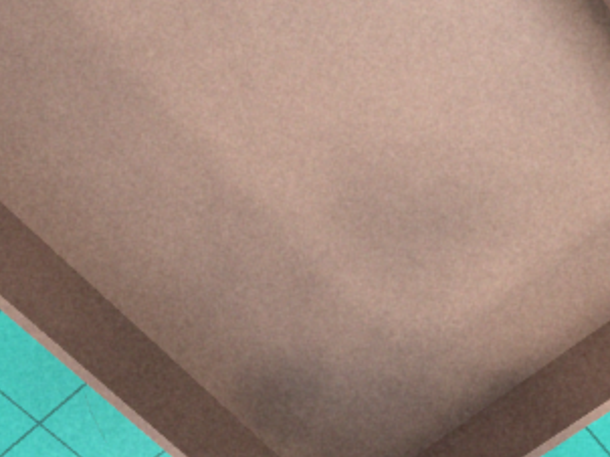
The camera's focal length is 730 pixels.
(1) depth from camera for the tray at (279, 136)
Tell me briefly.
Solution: Roughly 25.2 centimetres from the viewpoint.
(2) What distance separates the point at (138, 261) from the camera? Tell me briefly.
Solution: Roughly 27.1 centimetres from the viewpoint.
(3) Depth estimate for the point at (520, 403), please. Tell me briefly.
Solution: That's 26.2 centimetres.
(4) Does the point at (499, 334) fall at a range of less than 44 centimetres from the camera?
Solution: Yes
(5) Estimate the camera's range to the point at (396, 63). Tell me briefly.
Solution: Around 24.2 centimetres.
